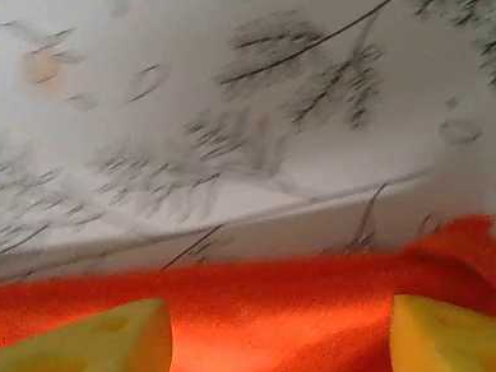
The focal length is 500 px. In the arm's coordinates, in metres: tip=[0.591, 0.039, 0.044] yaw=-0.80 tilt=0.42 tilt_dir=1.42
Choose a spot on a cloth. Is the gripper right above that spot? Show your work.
Cloth: pixel (281, 354)
Where the gripper would land: (297, 291)
Gap right in the image ≈ -0.005 m
Gap up in the image ≈ -0.016 m
Image right, in the arm's axes = (cos(yaw), sin(yaw)) = (cos(-0.80), sin(-0.80)) = (0.697, -0.717)
Image up, in the arm's axes = (-sin(yaw), cos(yaw)) = (0.717, 0.697)
Move = gap right × image right + gap up × image up = -0.005 × (0.697, -0.717) + (-0.016) × (0.717, 0.697) = (-0.015, -0.008) m
New position = tip + move = (0.591, 0.039) + (-0.015, -0.008) = (0.576, 0.031) m
Length of the move = √((-0.015)² + (-0.008)²) = 0.017 m
Lined up (within 0.02 m)? 0.017 < 0.02, so yes
